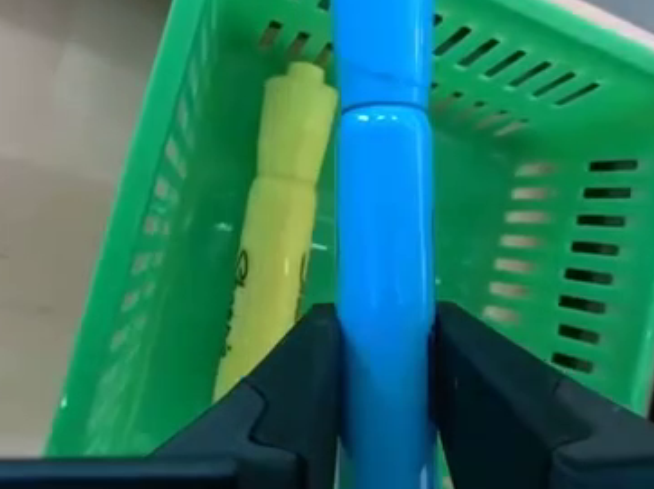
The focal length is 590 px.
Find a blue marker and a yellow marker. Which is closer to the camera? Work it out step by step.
Blue marker: pixel (382, 130), depth ≈ 9.8 cm
Yellow marker: pixel (279, 221), depth ≈ 14.2 cm
Depths: 9.8 < 14.2
Answer: blue marker
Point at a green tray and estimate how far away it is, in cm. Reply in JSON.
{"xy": [613, 114], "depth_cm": 14.4}
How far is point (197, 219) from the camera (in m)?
0.151
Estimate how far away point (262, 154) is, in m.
0.144
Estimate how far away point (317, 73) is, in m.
0.145
